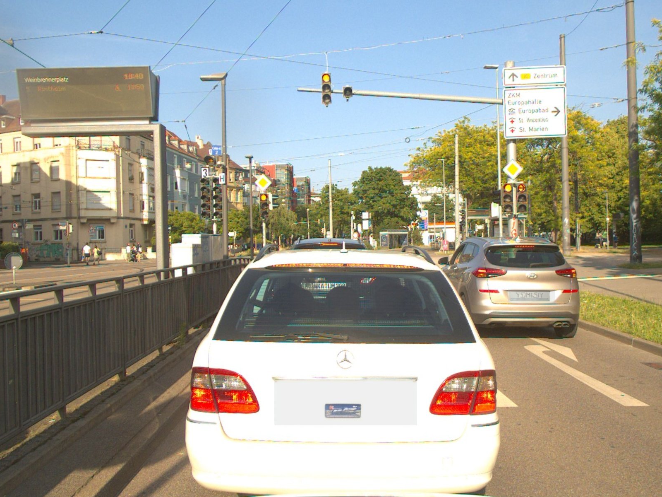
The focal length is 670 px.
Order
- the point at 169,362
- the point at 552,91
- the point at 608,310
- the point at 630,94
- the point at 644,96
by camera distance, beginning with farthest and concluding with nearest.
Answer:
the point at 630,94, the point at 644,96, the point at 552,91, the point at 608,310, the point at 169,362

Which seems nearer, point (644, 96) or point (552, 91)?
point (552, 91)

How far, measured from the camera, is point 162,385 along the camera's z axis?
669 centimetres

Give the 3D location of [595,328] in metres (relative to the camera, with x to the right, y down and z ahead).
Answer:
(4.75, 1.37, 11.91)

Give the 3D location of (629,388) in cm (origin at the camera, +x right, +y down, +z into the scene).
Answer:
(327, 146, 725)

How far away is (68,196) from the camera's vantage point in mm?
73945

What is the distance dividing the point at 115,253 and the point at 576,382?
73.6 m

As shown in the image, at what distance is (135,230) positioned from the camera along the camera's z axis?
79824 mm

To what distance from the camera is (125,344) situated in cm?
632

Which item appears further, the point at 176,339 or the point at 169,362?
the point at 176,339

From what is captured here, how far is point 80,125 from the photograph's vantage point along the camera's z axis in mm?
8577

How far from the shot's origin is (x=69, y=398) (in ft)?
16.7

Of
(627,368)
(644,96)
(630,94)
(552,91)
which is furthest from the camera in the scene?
(630,94)

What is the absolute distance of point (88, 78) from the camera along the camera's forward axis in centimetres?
839

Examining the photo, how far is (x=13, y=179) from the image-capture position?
78.2m

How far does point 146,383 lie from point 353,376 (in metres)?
3.81

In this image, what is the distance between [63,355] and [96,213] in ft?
240

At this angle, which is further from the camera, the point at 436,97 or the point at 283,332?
the point at 436,97

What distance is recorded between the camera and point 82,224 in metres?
74.3

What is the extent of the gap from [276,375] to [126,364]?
3564mm

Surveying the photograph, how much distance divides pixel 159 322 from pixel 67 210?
71.8 meters

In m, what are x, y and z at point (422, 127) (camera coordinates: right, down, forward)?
(4.13, -5.20, 30.08)

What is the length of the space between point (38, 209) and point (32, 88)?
244 feet
